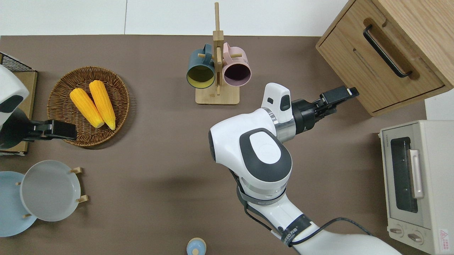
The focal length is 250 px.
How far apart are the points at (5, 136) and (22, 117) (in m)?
0.042
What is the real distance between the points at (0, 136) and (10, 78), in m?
0.092
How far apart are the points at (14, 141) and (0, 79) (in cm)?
10.8
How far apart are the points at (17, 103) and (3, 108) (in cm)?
1.9
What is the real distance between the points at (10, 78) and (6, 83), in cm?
1.0
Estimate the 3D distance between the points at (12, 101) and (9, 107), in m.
0.010
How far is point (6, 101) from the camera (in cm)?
34.6
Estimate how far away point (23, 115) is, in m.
0.415
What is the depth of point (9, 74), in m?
0.361
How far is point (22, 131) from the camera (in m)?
0.407
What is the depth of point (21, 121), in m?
0.406
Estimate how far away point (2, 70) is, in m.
0.359
